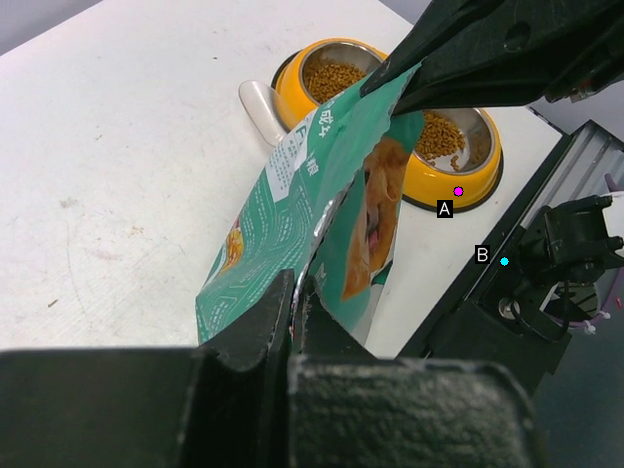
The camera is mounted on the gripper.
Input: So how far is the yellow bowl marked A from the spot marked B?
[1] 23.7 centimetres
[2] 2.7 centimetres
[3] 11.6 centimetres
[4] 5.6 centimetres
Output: 3
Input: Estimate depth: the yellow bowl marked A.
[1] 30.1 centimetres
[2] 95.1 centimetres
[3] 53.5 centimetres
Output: 3
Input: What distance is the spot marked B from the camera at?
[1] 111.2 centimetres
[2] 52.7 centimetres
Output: 2
